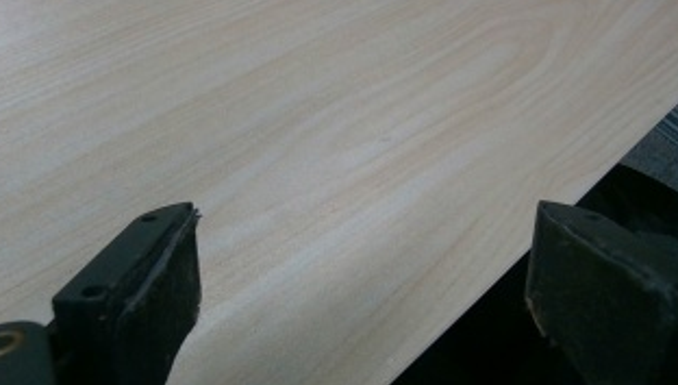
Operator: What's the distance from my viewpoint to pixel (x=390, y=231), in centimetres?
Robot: I'd say 14.6 cm.
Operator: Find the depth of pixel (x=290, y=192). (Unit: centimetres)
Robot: Pixel (x=290, y=192) sits about 14.8 cm away.
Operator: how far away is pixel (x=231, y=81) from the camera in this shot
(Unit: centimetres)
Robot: Estimated at 16.6 cm.
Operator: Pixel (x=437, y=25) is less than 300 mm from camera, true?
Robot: yes
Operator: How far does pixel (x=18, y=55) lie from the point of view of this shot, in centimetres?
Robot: That's 15.6 cm.
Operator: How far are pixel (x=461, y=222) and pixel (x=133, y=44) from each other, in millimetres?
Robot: It comes to 130 mm.
